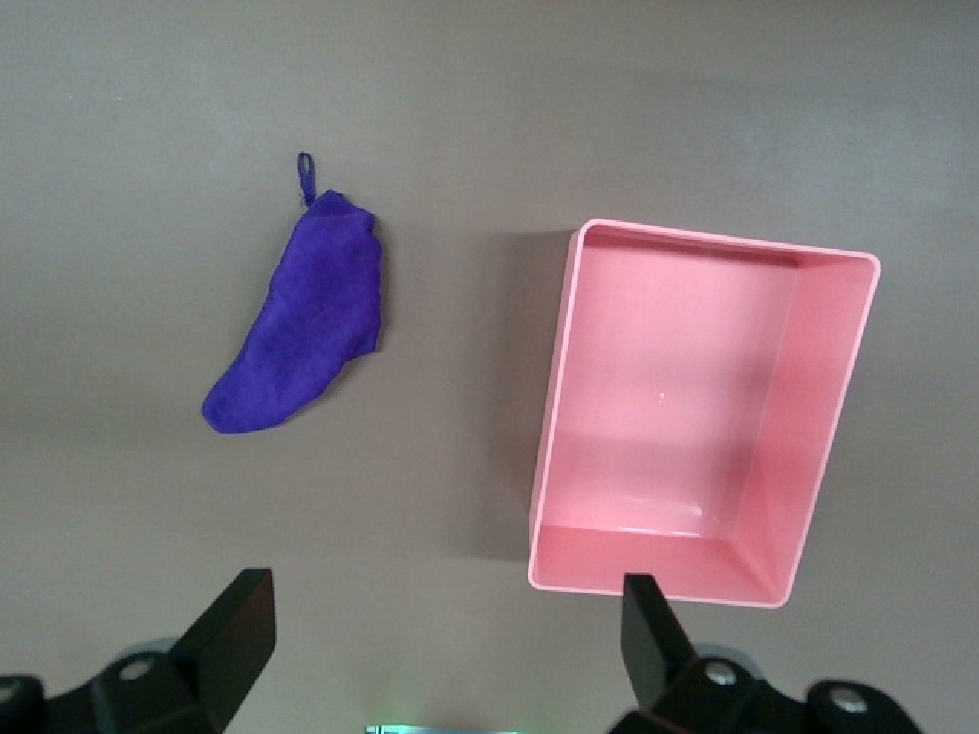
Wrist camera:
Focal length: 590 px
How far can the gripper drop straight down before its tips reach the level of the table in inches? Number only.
16.2

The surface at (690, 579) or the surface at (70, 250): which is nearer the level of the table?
surface at (70, 250)

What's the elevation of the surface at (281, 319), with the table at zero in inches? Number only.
1.7

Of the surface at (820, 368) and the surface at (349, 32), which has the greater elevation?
surface at (820, 368)

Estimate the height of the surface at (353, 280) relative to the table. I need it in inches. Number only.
1.4

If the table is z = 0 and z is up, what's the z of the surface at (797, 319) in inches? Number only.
0.7

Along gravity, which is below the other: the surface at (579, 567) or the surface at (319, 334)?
surface at (319, 334)

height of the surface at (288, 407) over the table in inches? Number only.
0.7

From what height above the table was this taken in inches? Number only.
21.9

